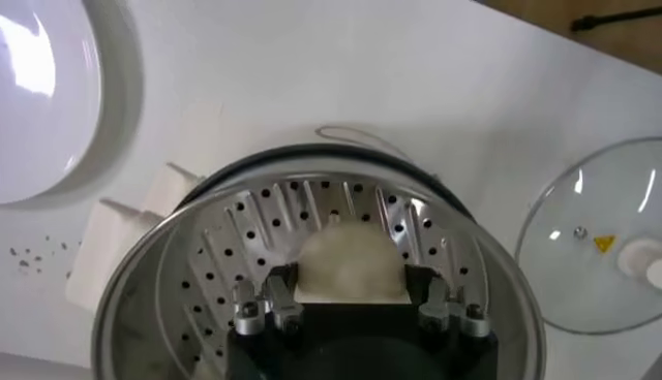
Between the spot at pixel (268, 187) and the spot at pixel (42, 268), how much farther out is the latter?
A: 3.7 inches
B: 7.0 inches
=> B: 7.0 inches
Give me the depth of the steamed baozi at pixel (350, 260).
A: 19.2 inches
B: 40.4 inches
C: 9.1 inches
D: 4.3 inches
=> C: 9.1 inches
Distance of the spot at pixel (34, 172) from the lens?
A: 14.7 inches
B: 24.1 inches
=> A: 14.7 inches
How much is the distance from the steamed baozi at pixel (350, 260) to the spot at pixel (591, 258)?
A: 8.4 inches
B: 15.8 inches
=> B: 15.8 inches
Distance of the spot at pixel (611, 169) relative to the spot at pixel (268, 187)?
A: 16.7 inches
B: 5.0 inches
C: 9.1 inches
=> A: 16.7 inches
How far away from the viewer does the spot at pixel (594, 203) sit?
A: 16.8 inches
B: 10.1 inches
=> A: 16.8 inches
